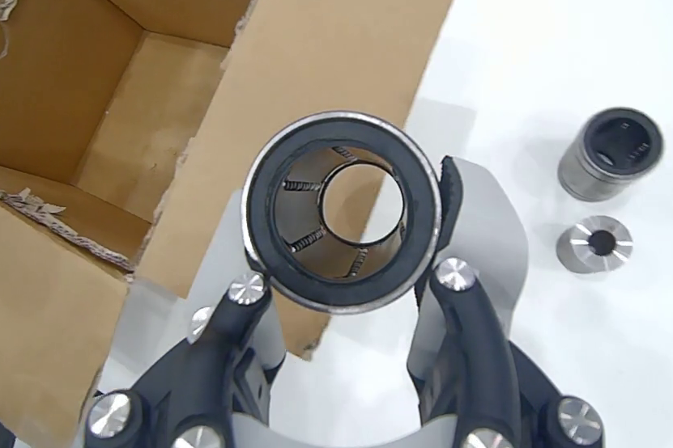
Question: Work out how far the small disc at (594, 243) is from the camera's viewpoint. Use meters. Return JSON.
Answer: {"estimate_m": 0.258}

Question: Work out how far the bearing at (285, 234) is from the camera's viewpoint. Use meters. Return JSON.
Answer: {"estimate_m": 0.105}

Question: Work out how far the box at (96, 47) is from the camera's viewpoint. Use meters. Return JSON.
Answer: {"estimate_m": 0.440}

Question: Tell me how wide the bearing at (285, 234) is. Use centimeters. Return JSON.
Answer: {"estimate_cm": 5.1}

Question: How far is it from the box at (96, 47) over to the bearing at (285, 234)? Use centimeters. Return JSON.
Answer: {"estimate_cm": 47.7}

